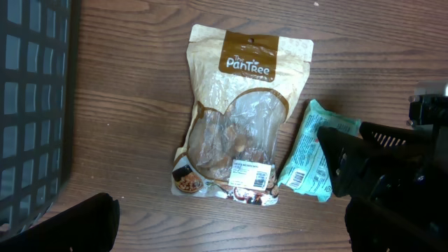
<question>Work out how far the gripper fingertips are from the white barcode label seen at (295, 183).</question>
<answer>~23.4 centimeters</answer>
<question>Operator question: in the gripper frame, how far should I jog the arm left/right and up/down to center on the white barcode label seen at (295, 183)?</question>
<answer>9.3 centimeters to the right, 13.0 centimeters down</answer>
